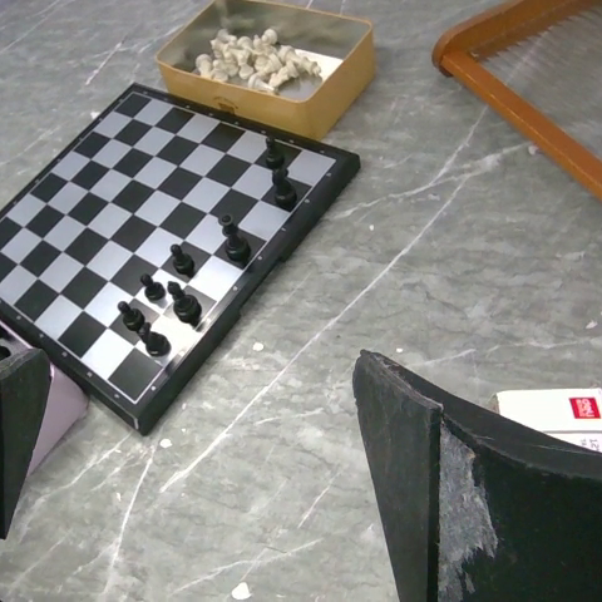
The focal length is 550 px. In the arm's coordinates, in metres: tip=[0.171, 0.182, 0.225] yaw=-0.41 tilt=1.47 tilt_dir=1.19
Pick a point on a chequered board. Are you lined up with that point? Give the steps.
Chequered board: pixel (161, 169)
Spot straight below the gripper: (312, 527)
Error right in the picture ≈ -0.109 m
Error up in the picture ≈ 0.311 m
Picture right, in the arm's axes = (cos(yaw), sin(yaw)) = (cos(-0.41), sin(-0.41)) = (0.917, -0.399)
Picture up, in the arm's axes = (-sin(yaw), cos(yaw)) = (0.399, 0.917)
Move = error right × picture right + error up × picture up = -0.109 × (0.917, -0.399) + 0.311 × (0.399, 0.917) = (0.024, 0.329) m
Goal = tip + move = (0.171, 0.182) + (0.024, 0.329) = (0.195, 0.511) m
Distance to move = √(0.024² + 0.329²) = 0.330 m
Lined up (within 0.02 m)? 0.330 ≥ 0.02, so no
